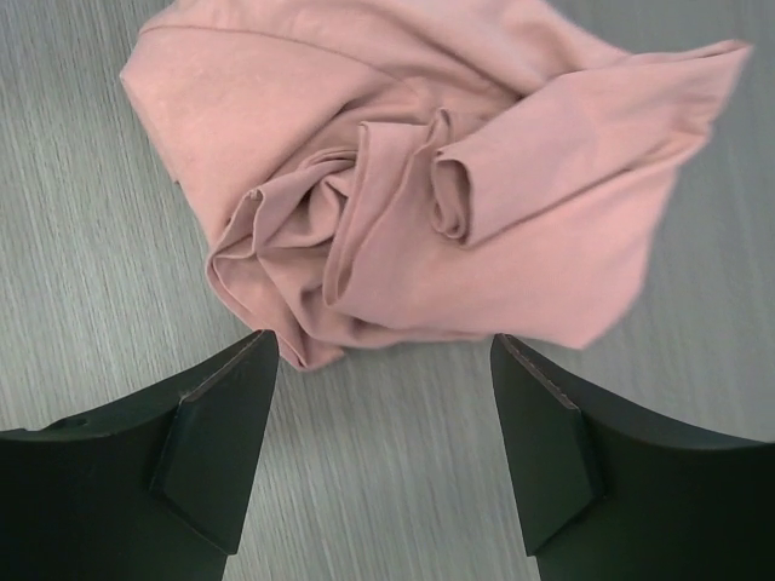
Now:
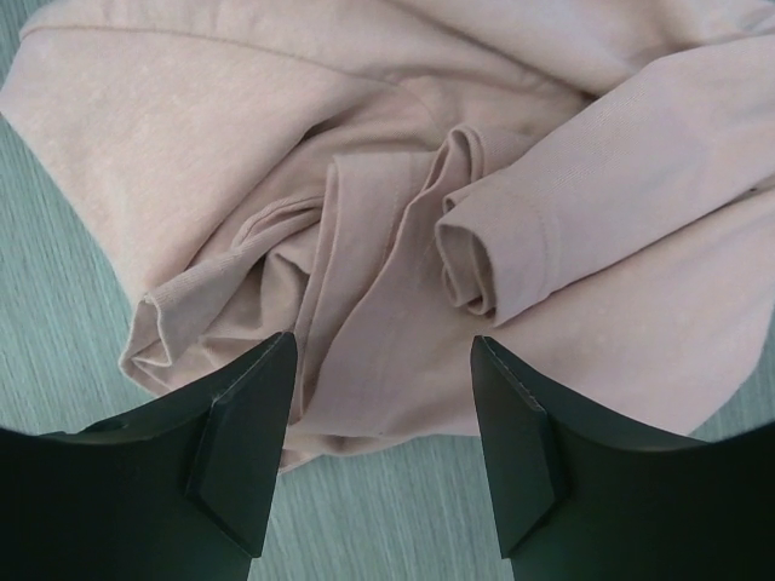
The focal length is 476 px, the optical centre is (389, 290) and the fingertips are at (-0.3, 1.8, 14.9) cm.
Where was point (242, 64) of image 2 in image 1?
[307, 57]
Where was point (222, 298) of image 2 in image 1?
[290, 207]
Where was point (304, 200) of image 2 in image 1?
[341, 151]
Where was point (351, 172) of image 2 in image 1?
[377, 129]
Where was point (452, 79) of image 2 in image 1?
[435, 81]
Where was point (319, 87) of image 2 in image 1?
[356, 75]
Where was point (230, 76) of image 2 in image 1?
[298, 64]
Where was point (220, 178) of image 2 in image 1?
[285, 132]
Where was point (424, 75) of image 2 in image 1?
[418, 76]
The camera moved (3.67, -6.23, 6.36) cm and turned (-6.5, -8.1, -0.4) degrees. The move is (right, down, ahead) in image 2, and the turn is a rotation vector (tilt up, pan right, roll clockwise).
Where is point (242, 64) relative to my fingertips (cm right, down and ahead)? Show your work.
Same point in image 1: (307, 57)
Lens distortion: small
Without the rotation = (307, 57) rotated by (6.5, 8.1, 0.4) degrees = (374, -11)
Shift in x = 374 - 242 = 132 px
Pixels from centre = 374 - 389 = -15 px
Depth = (focal length × move right - pixels from centre × move ahead) / shift = (476 × 3.67 - (-15) × 6.36) / 132 = (1746.92 - (-95.4)) / 132 = 1842.32 / 132 = 14.0 cm
Right of the camera = (x - centre x) × depth / focal length = (242 - 389) × 14.0 / 476 = -4.3 cm
Down from the camera = (y - centre y) × depth / focal length = (64 - 290) × 14.0 / 476 = -6.6 cm
Offset = (right, down, depth) - fingertips = (-4.3, -6.6, 14.0) - (-0.3, 1.8, 14.9) = (-4.0, -8.4, -0.9) cm
If I closed now, would that point be between the fingertips? no
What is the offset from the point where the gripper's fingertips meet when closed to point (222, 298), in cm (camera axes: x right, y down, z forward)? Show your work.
Same point in image 1: (290, 207)
Lens distortion: small
Without the rotation = (290, 207) rotated by (6.5, 8.1, 0.4) degrees = (358, 152)
Shift in y = 152 - 298 = -146 px
Pixels from centre = 152 - 290 = -138 px
Depth = (focal length × move down - pixels from centre × move ahead) / shift = (476 × (-6.23) - (-138) × 6.36) / (-146) = (-2965.48 - (-877.68)) / (-146) = -2087.8 / (-146) = 14.3 cm
Right of the camera = (x - centre x) × depth / focal length = (222 - 389) × 14.3 / 476 = -5.0 cm
Down from the camera = (y - centre y) × depth / focal length = (298 - 290) × 14.3 / 476 = 0.2 cm
Offset = (right, down, depth) - fingertips = (-5.0, 0.2, 14.3) - (-0.3, 1.8, 14.9) = (-4.7, -1.6, -0.6) cm
If I closed now, would that point be between the fingertips? maybe
